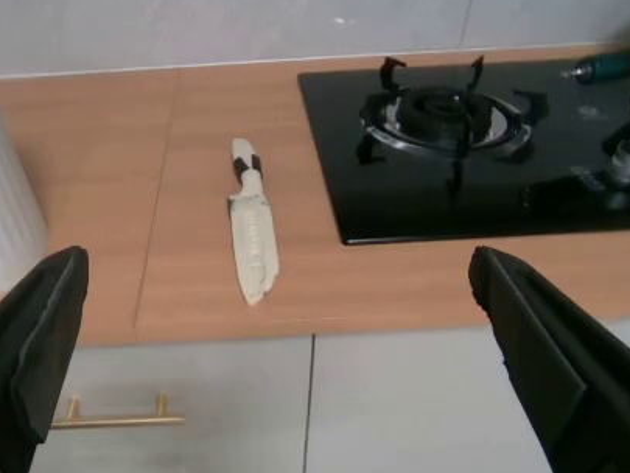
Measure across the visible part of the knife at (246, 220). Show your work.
Physical size ≈ 3.9 cm
Edges: (232, 223), (271, 217)
Size in pixels = √((271 - 232)² + (223 - 217)²) = 39 px
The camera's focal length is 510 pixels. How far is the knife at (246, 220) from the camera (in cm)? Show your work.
Depth = focal length × physical size / size in pixels = 510 × 3.9 / 39 = 51.0 cm
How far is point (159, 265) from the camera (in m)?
0.488
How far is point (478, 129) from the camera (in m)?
0.626
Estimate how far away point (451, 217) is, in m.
0.524
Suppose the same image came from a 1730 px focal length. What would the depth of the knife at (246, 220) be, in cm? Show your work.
Depth = focal length × physical size / size in pixels = 1730 × 3.9 / 39 = 173.0 cm
